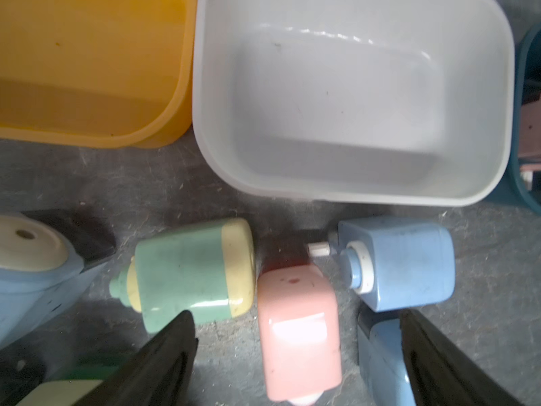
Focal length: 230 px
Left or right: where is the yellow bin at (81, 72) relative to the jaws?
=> left
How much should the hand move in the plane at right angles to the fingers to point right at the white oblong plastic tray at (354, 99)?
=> 6.0 cm to the right; 6.7 cm up
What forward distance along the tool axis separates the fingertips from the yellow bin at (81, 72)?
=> 15.0 cm
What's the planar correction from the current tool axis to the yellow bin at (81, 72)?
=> 17.8 cm to the left; 8.9 cm up
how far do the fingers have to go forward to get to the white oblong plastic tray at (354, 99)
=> 18.1 cm
